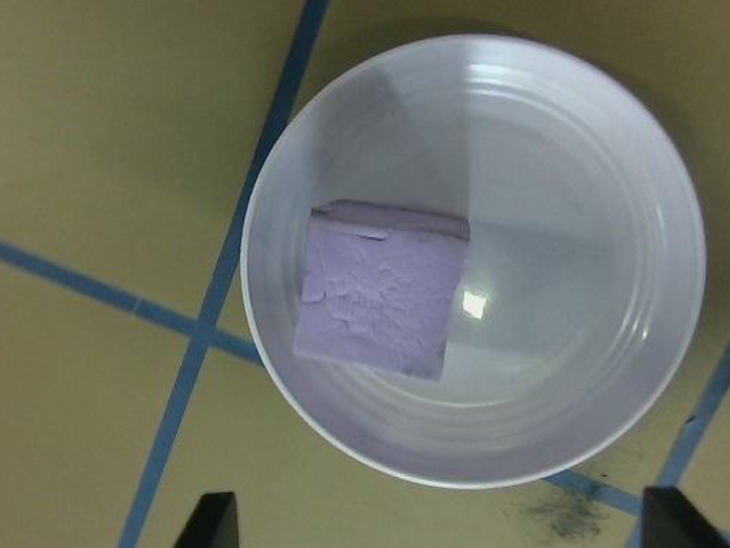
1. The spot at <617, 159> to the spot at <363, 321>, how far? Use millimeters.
131 mm
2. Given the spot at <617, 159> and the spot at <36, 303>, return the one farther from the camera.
the spot at <36, 303>
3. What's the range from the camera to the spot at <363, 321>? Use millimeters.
253 mm
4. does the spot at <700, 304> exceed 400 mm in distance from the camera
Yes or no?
no
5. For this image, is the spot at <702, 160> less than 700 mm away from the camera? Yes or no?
yes
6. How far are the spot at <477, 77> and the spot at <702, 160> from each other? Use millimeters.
108 mm
